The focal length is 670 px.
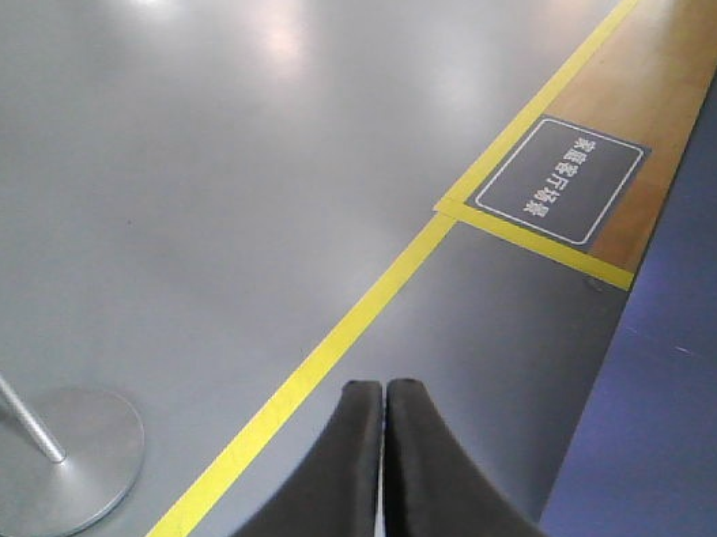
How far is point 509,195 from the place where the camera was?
5.177 ft

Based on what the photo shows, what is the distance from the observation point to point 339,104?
1.88 meters

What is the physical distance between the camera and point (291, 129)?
1806mm

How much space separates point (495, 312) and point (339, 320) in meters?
0.31

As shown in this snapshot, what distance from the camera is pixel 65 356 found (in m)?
1.32

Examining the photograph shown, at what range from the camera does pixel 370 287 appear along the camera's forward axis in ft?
4.59

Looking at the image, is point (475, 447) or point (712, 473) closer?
point (712, 473)

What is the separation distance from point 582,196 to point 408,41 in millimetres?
850

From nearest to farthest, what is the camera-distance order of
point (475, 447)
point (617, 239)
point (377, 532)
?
point (377, 532), point (475, 447), point (617, 239)

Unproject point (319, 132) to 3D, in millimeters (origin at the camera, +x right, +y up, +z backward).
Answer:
(-104, 361, -1790)

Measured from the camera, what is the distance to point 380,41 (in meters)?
2.11

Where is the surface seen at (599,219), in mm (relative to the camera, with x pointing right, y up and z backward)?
(542, 111, -1504)

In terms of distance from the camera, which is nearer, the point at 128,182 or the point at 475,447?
the point at 475,447

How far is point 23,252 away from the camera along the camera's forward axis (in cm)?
153.7

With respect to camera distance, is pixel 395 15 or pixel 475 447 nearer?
pixel 475 447

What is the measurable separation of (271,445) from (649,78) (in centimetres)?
148.3

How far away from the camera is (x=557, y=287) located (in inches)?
53.92

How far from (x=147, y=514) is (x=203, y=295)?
0.46 metres

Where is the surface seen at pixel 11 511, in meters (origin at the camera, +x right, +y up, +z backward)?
(-0.544, -0.383, -1.099)

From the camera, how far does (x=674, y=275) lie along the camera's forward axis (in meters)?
0.55

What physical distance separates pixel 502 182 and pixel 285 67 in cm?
80.8

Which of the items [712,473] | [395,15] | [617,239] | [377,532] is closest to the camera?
[377,532]

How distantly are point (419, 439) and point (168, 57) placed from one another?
219.5cm
